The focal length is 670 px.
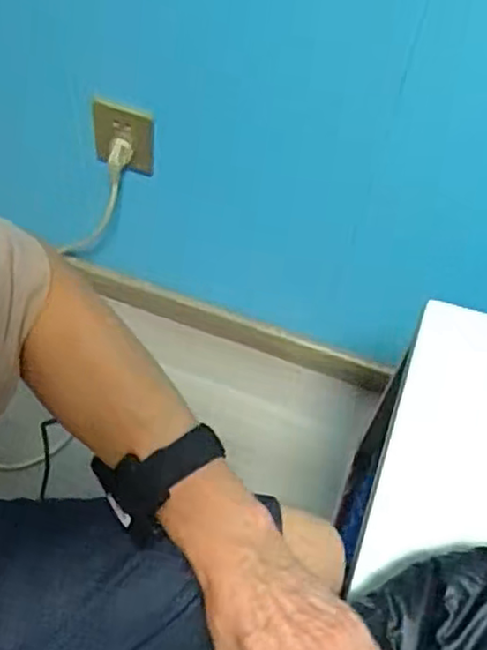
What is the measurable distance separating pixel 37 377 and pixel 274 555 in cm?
17.4

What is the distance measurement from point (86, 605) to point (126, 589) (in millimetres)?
32

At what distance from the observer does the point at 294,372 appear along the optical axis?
1089mm

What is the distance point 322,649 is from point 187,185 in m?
0.722

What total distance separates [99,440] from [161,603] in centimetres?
14.3

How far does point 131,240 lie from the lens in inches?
42.92

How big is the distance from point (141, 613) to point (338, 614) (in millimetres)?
153

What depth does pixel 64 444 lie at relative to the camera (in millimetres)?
982

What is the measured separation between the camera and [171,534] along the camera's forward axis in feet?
1.243

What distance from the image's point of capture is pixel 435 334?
675 millimetres

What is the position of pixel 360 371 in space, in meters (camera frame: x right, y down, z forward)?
(0.179, 0.079, 1.059)

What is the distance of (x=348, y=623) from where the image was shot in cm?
36.4

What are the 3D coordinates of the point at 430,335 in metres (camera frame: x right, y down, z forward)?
(0.180, 0.015, 0.677)

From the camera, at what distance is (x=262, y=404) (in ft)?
3.466

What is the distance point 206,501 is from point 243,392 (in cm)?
69.3

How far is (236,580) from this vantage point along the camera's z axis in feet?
1.208

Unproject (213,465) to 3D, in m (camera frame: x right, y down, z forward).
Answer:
(-0.018, 0.083, 0.382)

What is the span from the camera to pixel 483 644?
1.356 feet
